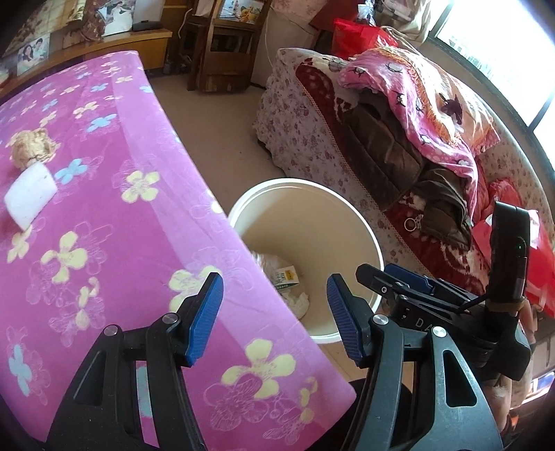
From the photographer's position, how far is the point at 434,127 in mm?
461

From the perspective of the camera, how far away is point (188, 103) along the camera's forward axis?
1.00 metres

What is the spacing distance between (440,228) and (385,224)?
16.6 centimetres

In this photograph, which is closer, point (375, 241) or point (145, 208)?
point (145, 208)

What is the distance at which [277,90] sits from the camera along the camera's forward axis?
714 mm

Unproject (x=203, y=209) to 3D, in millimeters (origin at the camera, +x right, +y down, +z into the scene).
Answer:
(-61, -15, 175)

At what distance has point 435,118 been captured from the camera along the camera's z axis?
0.44 meters

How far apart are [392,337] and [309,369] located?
96mm

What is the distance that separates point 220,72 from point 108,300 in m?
1.36

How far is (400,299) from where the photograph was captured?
11.5cm

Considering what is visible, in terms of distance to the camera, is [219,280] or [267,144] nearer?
[219,280]

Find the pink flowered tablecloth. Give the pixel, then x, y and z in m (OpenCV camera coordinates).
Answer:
(104, 208), at (-0.145, -0.015, 0.139)

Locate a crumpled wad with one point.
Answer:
[31, 147]

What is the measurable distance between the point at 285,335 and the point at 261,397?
0.05 m

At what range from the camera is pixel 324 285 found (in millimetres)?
471

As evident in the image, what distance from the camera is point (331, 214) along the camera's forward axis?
394mm

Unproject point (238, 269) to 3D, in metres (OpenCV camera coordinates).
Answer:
(-0.027, 0.032, 0.158)

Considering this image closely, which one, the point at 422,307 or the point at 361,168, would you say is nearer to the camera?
the point at 422,307

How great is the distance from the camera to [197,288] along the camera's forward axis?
13.9 centimetres
